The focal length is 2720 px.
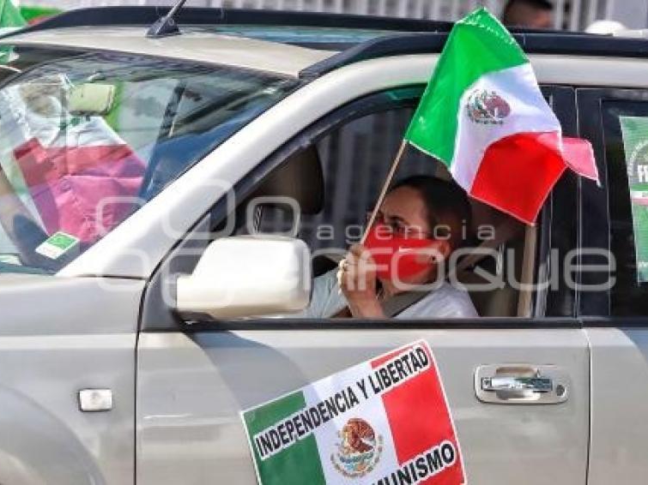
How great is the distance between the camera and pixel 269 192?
22.7ft

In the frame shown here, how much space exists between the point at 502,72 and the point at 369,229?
754mm

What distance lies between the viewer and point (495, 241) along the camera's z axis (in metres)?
7.19

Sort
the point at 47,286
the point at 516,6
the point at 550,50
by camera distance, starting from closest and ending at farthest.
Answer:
1. the point at 47,286
2. the point at 550,50
3. the point at 516,6

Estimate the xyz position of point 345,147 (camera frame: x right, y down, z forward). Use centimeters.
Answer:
(7, -29, 843)

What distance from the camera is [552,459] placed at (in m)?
6.21

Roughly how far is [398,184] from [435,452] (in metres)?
1.50

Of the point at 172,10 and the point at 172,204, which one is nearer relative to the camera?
the point at 172,204

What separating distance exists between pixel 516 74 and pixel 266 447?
118 centimetres

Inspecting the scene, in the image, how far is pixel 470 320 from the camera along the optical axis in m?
6.30

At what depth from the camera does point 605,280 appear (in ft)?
21.5

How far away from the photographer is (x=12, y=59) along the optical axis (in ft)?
25.2

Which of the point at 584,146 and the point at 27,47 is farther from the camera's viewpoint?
the point at 27,47

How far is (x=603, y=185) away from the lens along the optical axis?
6.58 meters

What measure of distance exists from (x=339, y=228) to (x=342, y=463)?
2908mm

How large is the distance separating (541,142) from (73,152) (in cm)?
119

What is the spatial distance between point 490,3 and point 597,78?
12.1 meters

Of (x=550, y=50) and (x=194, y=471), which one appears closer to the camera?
(x=194, y=471)

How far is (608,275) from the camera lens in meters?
6.55

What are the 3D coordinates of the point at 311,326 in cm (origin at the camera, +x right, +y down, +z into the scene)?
(-3, 19, 602)

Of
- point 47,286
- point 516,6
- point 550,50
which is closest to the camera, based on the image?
point 47,286

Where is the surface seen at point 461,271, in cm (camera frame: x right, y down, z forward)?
(37, 8, 737)

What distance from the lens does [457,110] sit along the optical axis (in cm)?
629
